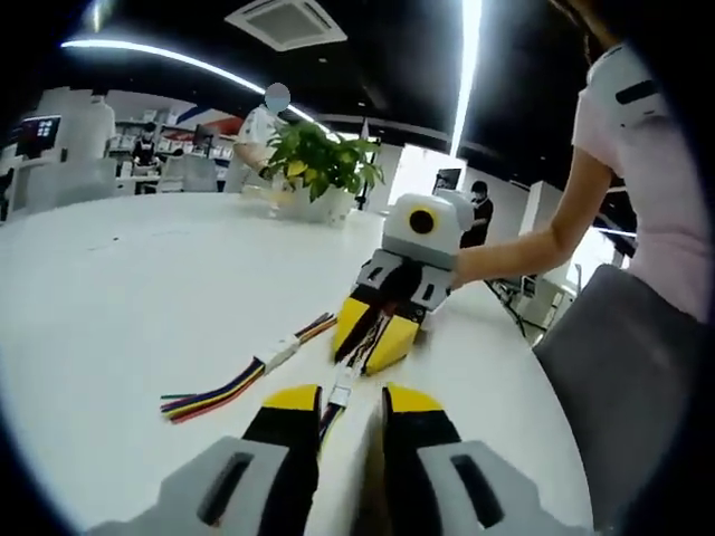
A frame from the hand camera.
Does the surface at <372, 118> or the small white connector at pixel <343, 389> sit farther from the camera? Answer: The surface at <372, 118>
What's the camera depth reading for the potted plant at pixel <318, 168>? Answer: 60.2 centimetres
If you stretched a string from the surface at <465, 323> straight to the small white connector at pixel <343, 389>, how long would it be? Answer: 20.9 centimetres
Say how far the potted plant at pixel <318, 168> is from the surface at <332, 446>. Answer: 64.6 centimetres
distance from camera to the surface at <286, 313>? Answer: 19.8 centimetres
